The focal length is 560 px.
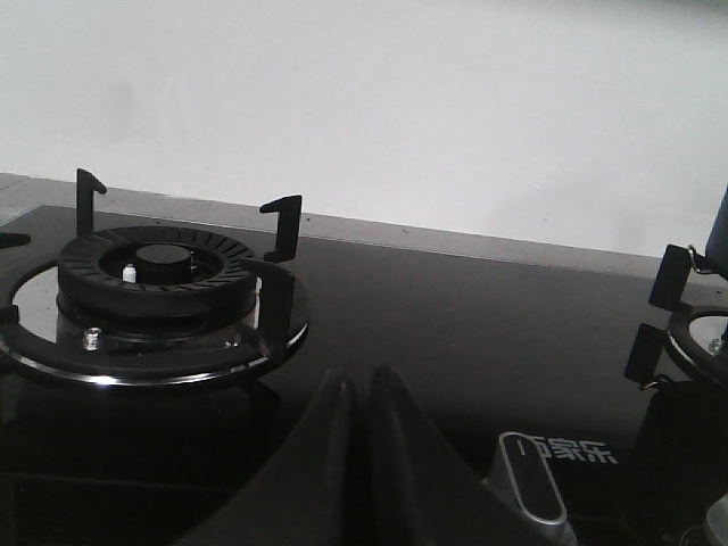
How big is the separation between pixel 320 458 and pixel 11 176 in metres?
0.608

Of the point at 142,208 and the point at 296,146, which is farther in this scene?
the point at 296,146

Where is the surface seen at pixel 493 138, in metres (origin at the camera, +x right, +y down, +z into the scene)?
(0.134, -0.117, 0.588)

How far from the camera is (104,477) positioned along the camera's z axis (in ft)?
0.710

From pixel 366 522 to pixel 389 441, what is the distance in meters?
0.027

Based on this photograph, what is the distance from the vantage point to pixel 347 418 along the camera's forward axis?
9.6cm

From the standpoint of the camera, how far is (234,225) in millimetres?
529

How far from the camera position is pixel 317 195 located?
59.5cm

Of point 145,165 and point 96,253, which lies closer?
point 96,253

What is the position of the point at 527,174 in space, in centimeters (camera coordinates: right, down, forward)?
(17.4, -8.1, 60.3)

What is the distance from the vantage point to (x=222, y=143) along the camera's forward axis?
0.571 metres

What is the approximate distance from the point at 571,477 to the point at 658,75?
476 mm

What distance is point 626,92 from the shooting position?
58.2cm

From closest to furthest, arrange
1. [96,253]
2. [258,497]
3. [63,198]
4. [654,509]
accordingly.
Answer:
1. [258,497]
2. [654,509]
3. [96,253]
4. [63,198]

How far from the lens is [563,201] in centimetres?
61.6

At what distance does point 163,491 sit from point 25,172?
47.6cm

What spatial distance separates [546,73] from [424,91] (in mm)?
124

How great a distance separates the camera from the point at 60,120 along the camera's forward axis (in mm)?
555

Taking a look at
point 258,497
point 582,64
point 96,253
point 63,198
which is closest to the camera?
point 258,497

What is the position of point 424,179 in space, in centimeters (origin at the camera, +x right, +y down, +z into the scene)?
(6.4, -7.6, 59.7)

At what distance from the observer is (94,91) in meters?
0.547

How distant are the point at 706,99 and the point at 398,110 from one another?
32.2 cm

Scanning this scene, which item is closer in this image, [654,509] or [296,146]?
[654,509]
